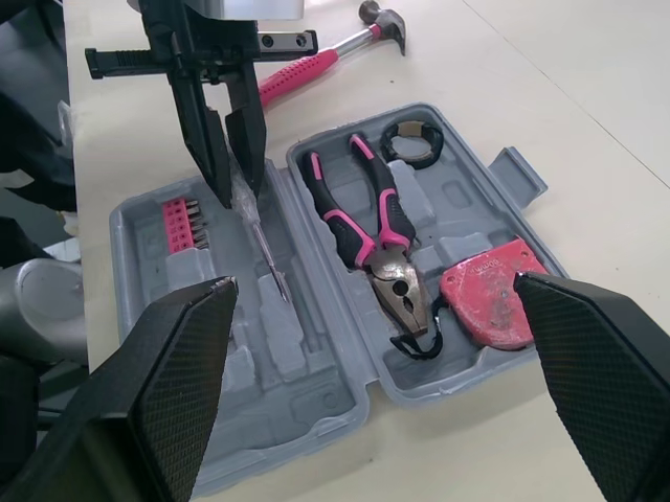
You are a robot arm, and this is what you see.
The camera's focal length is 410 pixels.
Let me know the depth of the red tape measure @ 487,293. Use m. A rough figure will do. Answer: 0.22 m.
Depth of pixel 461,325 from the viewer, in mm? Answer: 222 mm.
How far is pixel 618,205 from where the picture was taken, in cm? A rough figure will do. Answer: 26 cm.
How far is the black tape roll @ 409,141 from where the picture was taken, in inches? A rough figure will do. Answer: 12 in.
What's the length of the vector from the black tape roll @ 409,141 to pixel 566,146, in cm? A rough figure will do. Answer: 11 cm.
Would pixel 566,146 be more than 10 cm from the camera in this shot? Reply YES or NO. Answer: YES.
